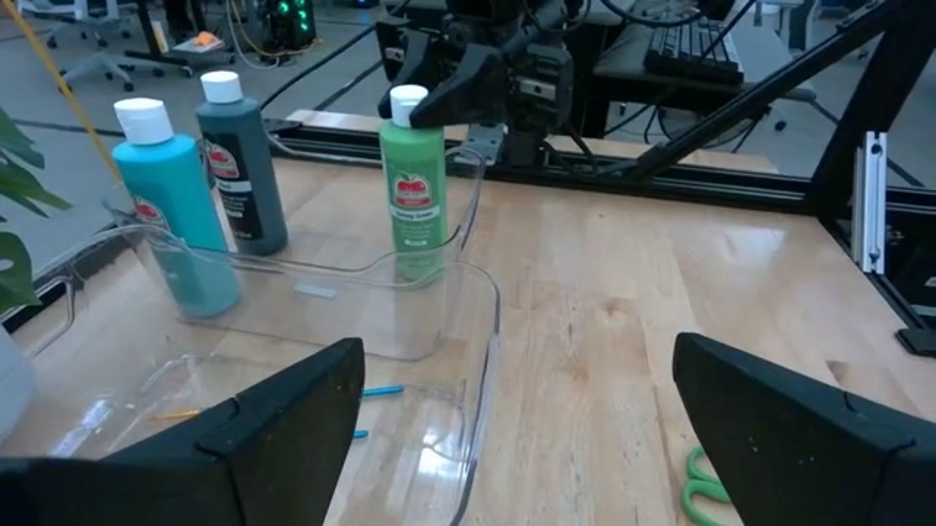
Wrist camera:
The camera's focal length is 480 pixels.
Question: Estimate how much forward motion is left before the fingertips come level with the green paint bottle seen at [414, 190].
1: 26.5 centimeters 2: 44.1 centimeters
Answer: 1

Question: Work out how far left or right the green paint bottle seen at [414, 190] is from the claw.
1: right by 5.5 centimeters 2: left by 5.5 centimeters
Answer: 2

